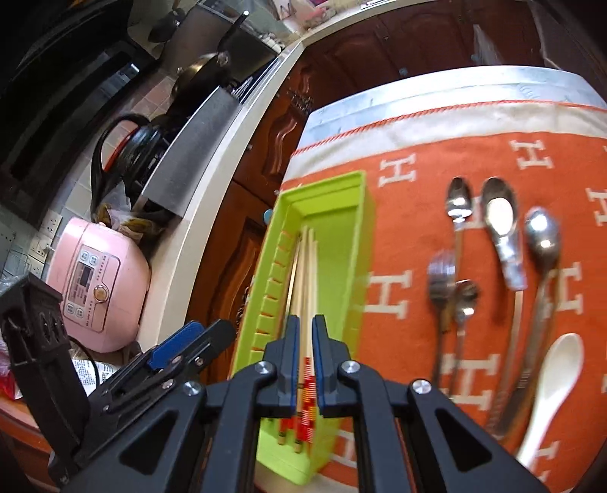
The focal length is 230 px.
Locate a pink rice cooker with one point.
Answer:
(99, 288)

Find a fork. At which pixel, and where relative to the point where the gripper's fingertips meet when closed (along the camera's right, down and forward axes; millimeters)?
[442,277], offset (107, -24, 30)

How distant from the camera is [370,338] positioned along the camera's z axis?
19.5cm

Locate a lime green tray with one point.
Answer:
[359,197]

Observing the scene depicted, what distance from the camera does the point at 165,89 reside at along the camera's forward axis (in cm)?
71.8

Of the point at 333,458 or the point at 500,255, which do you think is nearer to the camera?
the point at 500,255

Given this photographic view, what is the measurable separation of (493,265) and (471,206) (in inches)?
2.34

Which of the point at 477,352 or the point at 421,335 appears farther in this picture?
the point at 421,335

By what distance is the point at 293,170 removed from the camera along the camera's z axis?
1.236ft

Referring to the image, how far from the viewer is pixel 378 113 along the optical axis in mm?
310

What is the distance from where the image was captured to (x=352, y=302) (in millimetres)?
181

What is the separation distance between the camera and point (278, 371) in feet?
0.258

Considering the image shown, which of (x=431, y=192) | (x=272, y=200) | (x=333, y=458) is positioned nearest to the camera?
(x=333, y=458)

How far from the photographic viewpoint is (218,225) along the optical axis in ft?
1.251

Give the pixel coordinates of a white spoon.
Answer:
(558, 372)

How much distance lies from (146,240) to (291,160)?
35.1 centimetres

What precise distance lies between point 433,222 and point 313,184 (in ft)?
0.453

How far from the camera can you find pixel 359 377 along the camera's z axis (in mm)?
73

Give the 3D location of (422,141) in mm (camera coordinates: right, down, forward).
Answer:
(148, -150, 235)

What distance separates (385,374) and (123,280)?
394 millimetres

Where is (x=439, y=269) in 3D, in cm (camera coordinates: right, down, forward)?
(11.0, 0.6, 16.5)
